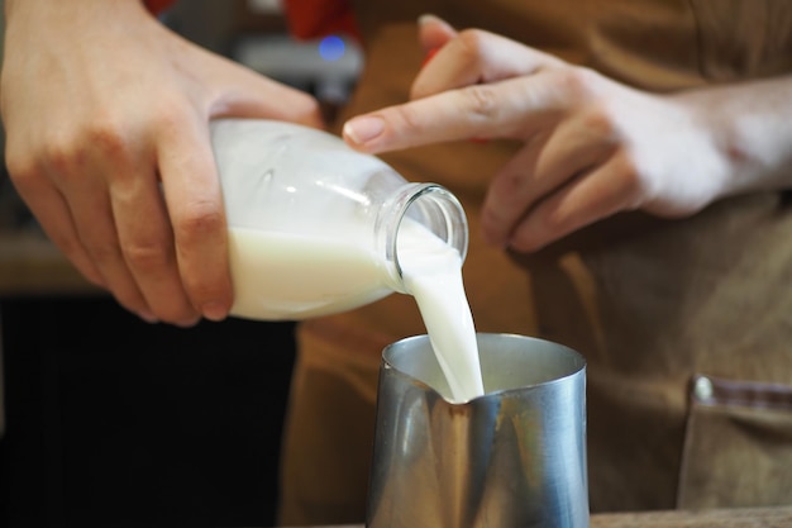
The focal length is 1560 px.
Prompt: I need to know: is the bottle neck over 30 centimeters from the camera? (yes/no)
Response: yes

Prompt: I want to know how far the surface at (351, 166) is from the camera. Use centimetres. Leave out the unit.
Response: 58.2

Prompt: How far is the bottle neck near (424, 214) to the surface at (437, 224) in centimetres? Leave out the unit.
Response: 0.6

